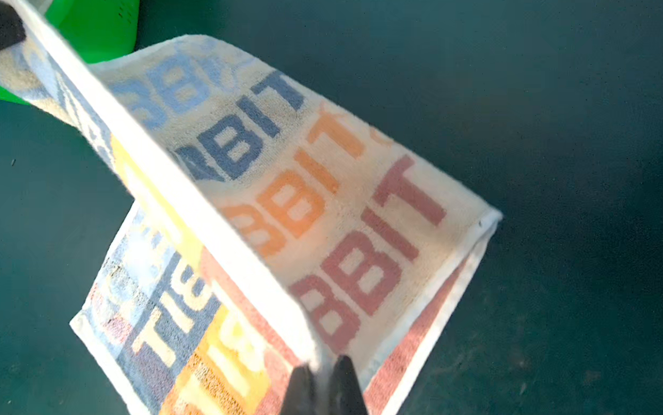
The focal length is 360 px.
Tell me if point [373, 187] is farther away than point [10, 272].
No.

Please report the distance between the lens and point [26, 399]. Tell me briefly.
31.1 centimeters from the camera.

Looking at this photo, what's the depth of point [376, 255]? Tell me briefly.
20.3 centimeters or so.

Can you see whether point [498, 286] or point [271, 349] is farther from the camera? Tell me briefly.
Point [498, 286] sits farther back.

